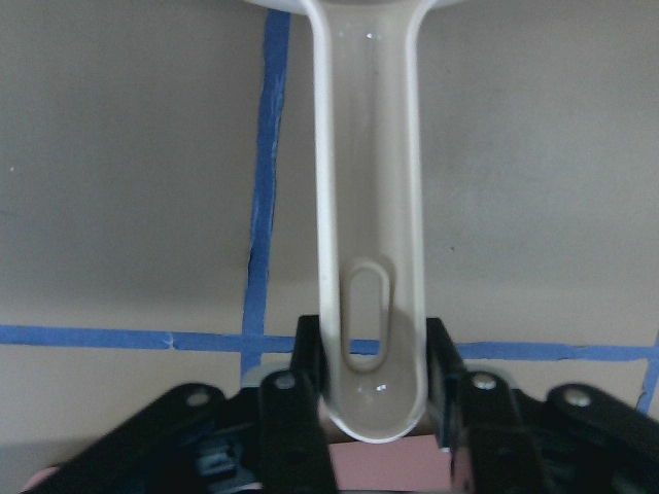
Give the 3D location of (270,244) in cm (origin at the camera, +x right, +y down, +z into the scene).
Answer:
(-3.0, -0.1, 22.2)

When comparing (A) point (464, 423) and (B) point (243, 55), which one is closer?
(A) point (464, 423)

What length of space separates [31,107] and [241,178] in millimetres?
90

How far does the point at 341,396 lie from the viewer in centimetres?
14.5

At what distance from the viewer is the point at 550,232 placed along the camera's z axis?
241mm

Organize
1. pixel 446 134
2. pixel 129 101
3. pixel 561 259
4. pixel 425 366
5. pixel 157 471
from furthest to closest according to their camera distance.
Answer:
pixel 561 259 > pixel 446 134 > pixel 129 101 > pixel 425 366 > pixel 157 471

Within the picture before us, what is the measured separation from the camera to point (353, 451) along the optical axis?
0.245 m

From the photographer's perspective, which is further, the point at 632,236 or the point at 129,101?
the point at 632,236

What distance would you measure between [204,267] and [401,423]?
0.388ft

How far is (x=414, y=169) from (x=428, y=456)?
0.557 ft

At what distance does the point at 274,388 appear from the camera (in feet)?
0.346

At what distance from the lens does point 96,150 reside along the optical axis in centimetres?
20.4

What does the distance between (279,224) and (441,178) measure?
0.262 feet

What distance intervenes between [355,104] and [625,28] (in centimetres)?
16.2

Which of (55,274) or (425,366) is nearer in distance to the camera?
(425,366)

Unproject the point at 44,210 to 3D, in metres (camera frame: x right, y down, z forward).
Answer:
(-0.124, -0.015, 0.204)

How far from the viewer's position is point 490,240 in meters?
0.236

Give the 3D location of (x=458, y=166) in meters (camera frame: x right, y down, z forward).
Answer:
(0.059, -0.038, 0.227)

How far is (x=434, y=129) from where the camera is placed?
22.3 cm

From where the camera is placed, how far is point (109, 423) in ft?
0.737

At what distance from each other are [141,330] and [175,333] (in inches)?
0.59

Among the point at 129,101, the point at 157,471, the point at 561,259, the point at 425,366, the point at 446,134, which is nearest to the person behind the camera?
the point at 157,471

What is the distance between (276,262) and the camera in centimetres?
22.4
